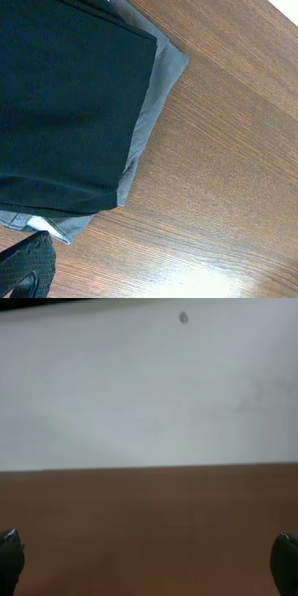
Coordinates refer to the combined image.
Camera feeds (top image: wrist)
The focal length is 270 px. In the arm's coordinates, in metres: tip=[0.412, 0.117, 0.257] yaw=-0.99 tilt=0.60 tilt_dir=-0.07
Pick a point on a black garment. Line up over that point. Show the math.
Black garment: pixel (29, 108)
Spot straight below the gripper: (113, 184)
Error right in the picture ≈ -0.072 m
Error up in the picture ≈ 0.067 m
Picture right, in the arm's axes = (cos(yaw), sin(yaw)) = (cos(-0.99), sin(-0.99)) = (0.549, -0.836)
Picture up, in the arm's axes = (-sin(yaw), cos(yaw)) = (0.836, 0.549)
Move = error right × picture right + error up × picture up = -0.072 × (0.549, -0.836) + 0.067 × (0.836, 0.549) = (0.016, 0.097) m
Target = tip + move = (0.412, 0.117) + (0.016, 0.097) = (0.428, 0.214) m
Distance to move = √(0.016² + 0.097²) = 0.098 m
Lined up before moving (within 0.02 m)? 0.098 ≥ 0.02, so no
